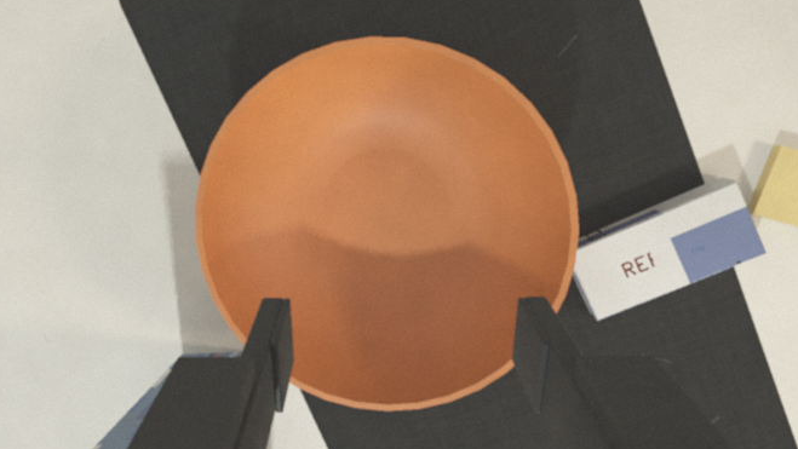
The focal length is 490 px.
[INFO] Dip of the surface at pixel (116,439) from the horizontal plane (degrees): 90 degrees
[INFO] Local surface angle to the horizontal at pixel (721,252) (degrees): 0 degrees
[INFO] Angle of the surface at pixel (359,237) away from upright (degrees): 90 degrees
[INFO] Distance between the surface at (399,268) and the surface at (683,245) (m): 0.14m
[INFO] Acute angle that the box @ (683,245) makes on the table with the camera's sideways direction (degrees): 26 degrees
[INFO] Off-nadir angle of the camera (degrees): 14 degrees
